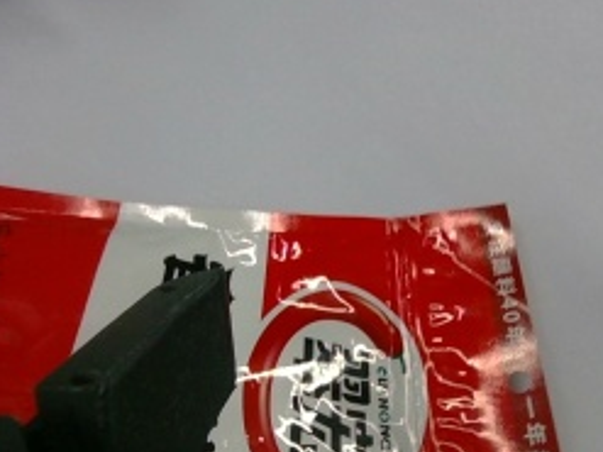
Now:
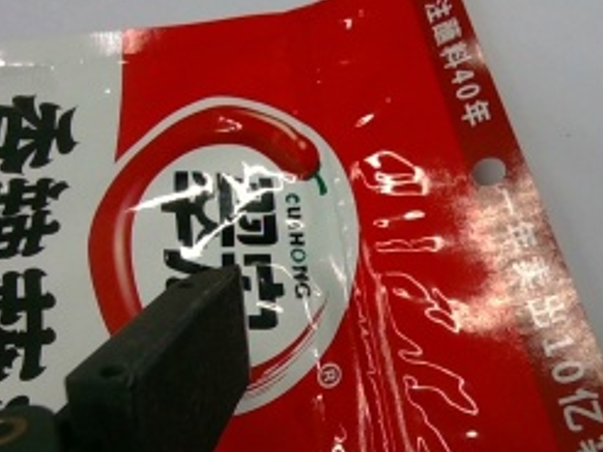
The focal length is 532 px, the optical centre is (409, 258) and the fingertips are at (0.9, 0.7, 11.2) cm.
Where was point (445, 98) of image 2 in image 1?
[495, 318]
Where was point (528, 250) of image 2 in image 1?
[539, 445]
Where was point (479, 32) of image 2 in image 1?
[524, 272]
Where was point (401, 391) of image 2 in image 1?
out of view
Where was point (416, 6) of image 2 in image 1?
[483, 240]
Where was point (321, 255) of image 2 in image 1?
[399, 419]
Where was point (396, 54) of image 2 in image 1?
[465, 275]
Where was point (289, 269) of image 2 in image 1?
[377, 427]
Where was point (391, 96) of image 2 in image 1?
[459, 306]
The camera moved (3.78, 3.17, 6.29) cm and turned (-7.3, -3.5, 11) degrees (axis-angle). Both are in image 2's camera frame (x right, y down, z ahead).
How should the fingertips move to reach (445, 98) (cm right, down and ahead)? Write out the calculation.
Match in image 1: (495, 318)
Lens distortion: small
Corrected for the turn = (495, 318) rotated by (7.3, 3.5, -11) degrees = (532, 230)
Parallax in y = 230 - 98 = 132 px
Pixels from centre = 230 - 258 = -28 px
Depth = (focal length × move down - pixels from centre × move ahead) / parallax = (532 × 3.17 - (-28) × 6.29) / 132 = (1686.44 - (-176.12)) / 132 = 1862.56 / 132 = 14.1 cm
Right of the camera = (x - centre x) × depth / focal length = (445 - 409) × 14.1 / 532 = 1.0 cm
Down from the camera = (y - centre y) × depth / focal length = (98 - 258) × 14.1 / 532 = -4.2 cm
From the fingertips = (right, down, depth) - fingertips = (1.0, -4.2, 14.1) - (0.9, 0.7, 11.2) = (0.1, -4.9, 2.9) cm
Between the fingers? no
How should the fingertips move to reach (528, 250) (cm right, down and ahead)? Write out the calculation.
Match in image 1: (539, 445)
Lens distortion: small
Corrected for the turn = (539, 445) rotated by (7.3, 3.5, -11) degrees = (596, 344)
Parallax in y = 344 - 250 = 94 px
Pixels from centre = 344 - 258 = 86 px
Depth = (focal length × move down - pixels from centre × move ahead) / parallax = (532 × 3.17 - 86 × 6.29) / 94 = (1686.44 - 540.94) / 94 = 1145.5 / 94 = 12.2 cm
Right of the camera = (x - centre x) × depth / focal length = (528 - 409) × 12.2 / 532 = 2.7 cm
Down from the camera = (y - centre y) × depth / focal length = (250 - 258) × 12.2 / 532 = -0.2 cm
From the fingertips = (right, down, depth) - fingertips = (2.7, -0.2, 12.2) - (0.9, 0.7, 11.2) = (1.8, -0.9, 1.0) cm
Between the fingers? maybe
